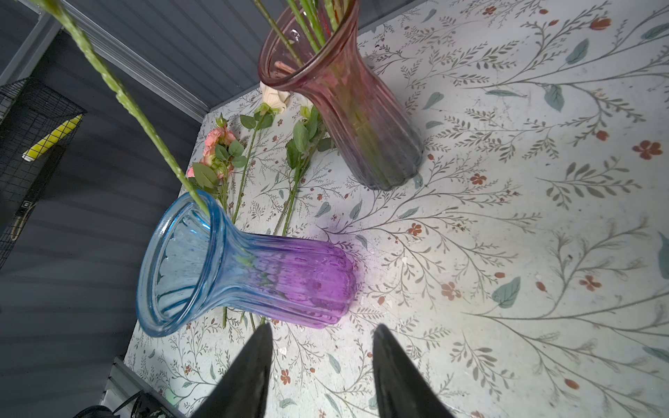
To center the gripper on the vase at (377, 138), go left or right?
Right
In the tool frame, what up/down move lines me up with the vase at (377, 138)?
3.3 centimeters up
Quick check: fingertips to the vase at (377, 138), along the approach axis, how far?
Approximately 19.3 centimeters
